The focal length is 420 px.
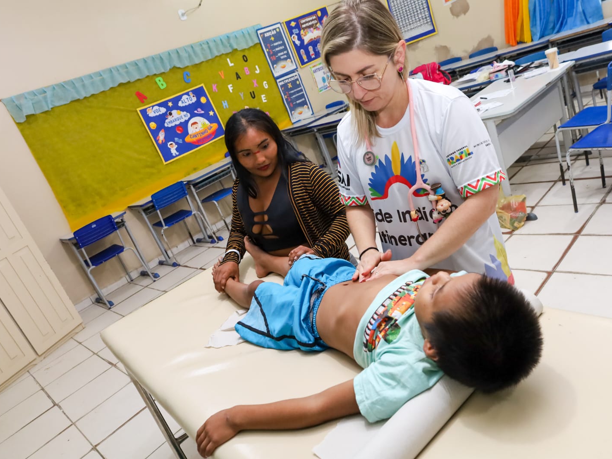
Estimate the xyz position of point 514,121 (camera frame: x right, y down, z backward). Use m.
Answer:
(1.68, -0.87, -3.31)

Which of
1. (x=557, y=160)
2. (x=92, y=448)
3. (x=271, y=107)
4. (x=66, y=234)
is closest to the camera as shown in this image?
(x=92, y=448)

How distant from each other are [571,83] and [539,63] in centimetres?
68

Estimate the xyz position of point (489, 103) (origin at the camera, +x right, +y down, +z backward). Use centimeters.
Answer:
(148, -102, -334)

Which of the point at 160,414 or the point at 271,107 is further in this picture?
the point at 271,107

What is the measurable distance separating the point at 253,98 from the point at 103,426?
16.0 feet

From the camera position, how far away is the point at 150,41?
5.33 metres

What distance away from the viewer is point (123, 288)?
4895 millimetres

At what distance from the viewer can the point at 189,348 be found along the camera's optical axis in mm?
1576

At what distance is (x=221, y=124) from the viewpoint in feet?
19.5

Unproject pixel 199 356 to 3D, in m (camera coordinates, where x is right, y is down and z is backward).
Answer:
(-0.38, 0.46, -1.51)

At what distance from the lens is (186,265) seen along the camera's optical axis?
4.83 m

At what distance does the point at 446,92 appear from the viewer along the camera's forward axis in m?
1.15

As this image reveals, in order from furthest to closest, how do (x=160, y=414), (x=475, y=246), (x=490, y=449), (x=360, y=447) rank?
(x=160, y=414) > (x=475, y=246) > (x=360, y=447) > (x=490, y=449)

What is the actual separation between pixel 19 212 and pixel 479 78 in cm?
496

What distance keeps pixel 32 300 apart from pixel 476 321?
13.2 ft

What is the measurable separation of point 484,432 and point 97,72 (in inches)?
213

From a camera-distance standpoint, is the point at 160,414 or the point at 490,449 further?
the point at 160,414

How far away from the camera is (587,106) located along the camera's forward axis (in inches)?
195

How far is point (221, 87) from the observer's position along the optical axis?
19.5 ft

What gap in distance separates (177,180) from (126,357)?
13.6 ft

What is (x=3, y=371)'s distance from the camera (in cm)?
346

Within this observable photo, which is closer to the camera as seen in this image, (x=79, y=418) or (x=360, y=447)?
(x=360, y=447)
